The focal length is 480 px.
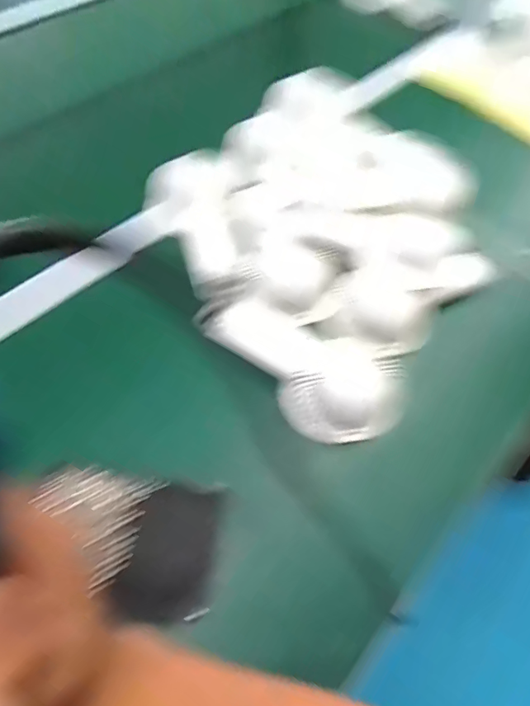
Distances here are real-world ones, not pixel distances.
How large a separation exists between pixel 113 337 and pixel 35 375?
8.6cm

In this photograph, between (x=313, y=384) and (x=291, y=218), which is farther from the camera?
(x=291, y=218)

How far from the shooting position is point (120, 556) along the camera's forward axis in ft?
1.115

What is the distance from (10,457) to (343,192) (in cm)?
45.7

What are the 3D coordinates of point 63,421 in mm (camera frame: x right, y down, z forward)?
(-234, 80, 561)

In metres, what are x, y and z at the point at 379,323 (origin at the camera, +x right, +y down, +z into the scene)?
(0.110, -0.028, 0.464)

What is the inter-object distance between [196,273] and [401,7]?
639 mm

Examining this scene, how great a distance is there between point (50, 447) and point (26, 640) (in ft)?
1.537

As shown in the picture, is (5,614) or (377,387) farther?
(377,387)

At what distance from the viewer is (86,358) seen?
52.0 centimetres

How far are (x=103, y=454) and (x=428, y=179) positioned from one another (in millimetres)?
496

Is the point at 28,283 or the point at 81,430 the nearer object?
the point at 28,283

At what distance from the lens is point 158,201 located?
1.632 feet

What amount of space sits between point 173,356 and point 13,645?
46.8 cm

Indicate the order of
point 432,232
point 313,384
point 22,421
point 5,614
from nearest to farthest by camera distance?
point 5,614, point 313,384, point 432,232, point 22,421

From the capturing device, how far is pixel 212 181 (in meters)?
0.524

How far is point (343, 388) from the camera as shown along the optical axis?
1.336 ft

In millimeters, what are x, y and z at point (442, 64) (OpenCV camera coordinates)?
(265, -432, 723)

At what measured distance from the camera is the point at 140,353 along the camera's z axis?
56.4cm

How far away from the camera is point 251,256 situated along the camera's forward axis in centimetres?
46.6

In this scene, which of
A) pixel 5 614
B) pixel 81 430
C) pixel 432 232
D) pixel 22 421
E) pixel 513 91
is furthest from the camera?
pixel 513 91

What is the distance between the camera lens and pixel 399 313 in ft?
1.529

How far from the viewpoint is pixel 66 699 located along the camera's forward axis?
0.171m
